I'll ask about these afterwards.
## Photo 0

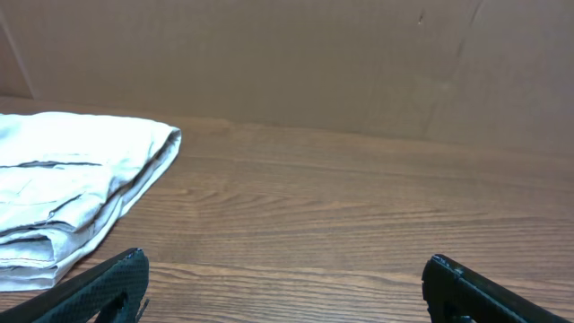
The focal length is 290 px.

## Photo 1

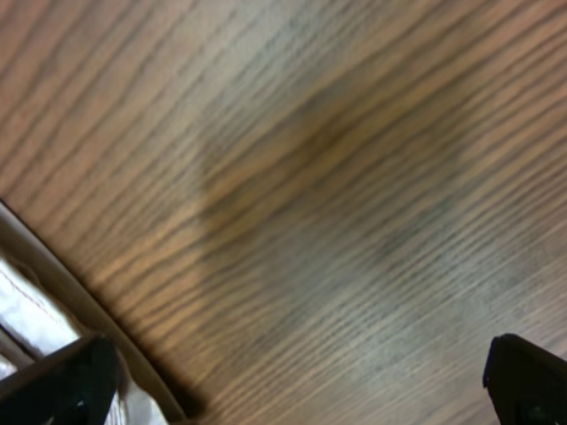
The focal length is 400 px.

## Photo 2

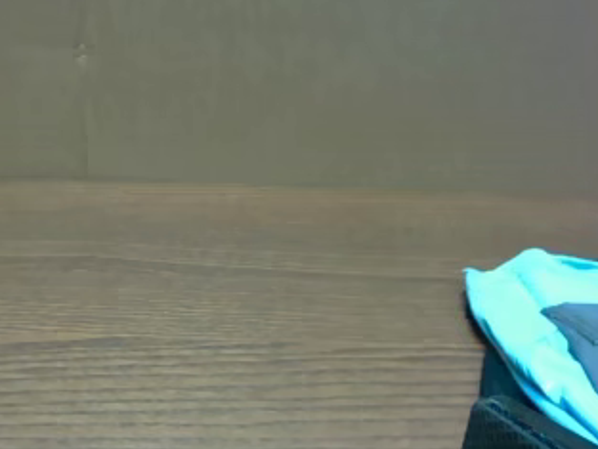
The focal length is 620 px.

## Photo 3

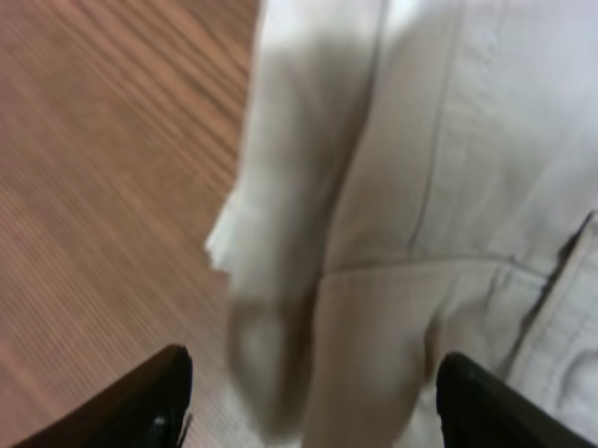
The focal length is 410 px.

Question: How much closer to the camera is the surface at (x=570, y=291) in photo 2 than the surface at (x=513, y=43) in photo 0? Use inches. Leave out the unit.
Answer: 3.0

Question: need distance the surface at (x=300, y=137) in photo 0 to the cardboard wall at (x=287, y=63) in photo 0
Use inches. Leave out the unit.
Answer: 5.7

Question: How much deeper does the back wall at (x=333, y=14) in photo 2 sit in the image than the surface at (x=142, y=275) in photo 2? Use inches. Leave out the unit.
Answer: 4.1

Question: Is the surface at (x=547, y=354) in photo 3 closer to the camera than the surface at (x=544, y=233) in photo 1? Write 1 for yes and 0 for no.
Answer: 1

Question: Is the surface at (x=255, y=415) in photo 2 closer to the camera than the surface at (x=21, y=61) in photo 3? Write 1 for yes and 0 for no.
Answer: 0

